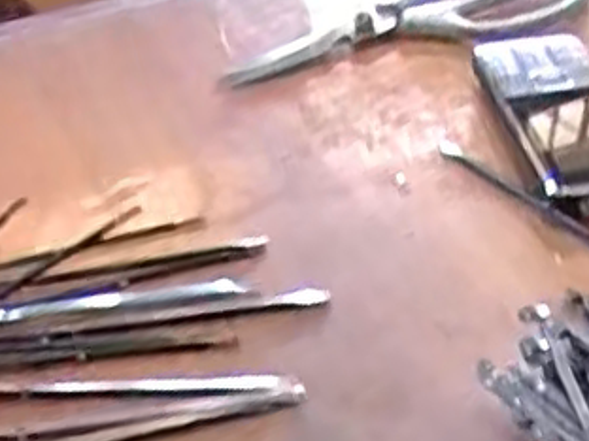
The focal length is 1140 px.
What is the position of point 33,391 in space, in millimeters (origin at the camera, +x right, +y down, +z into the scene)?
(-88, 57, 385)

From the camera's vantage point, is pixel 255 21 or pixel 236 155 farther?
pixel 255 21

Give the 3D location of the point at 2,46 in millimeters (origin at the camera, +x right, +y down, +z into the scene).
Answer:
(-145, -87, 575)

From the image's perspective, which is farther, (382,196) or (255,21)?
(255,21)

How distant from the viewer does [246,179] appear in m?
0.48

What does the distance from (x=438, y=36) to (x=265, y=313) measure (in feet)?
0.68

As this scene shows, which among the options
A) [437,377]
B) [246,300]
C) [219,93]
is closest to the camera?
[437,377]

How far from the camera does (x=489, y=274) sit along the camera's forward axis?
42.0 cm

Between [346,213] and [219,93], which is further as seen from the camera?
[219,93]

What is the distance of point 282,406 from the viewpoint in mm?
375

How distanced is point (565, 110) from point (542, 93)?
0.02 meters

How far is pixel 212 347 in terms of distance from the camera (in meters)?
0.40

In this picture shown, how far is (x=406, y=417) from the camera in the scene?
0.36 m

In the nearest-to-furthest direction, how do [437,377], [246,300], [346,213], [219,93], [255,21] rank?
[437,377] → [246,300] → [346,213] → [219,93] → [255,21]

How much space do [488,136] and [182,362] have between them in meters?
0.18

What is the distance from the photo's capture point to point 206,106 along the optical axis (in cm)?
52.2

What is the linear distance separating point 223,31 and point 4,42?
0.359ft

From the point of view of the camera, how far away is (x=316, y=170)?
48.5 cm

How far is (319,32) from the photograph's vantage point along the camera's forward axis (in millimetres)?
572

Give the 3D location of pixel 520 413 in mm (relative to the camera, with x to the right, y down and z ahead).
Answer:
(68, 59, 341)

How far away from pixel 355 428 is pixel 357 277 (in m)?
0.07

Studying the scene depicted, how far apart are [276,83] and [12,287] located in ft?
0.57

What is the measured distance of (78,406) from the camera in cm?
37.8
